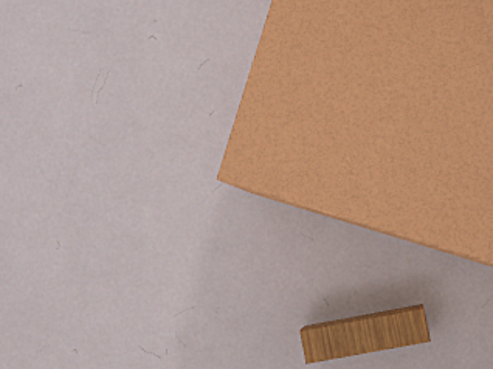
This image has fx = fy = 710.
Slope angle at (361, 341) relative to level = 0 degrees
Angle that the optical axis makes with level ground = 77 degrees
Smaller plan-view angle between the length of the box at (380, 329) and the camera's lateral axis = 11 degrees
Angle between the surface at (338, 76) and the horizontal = 0 degrees
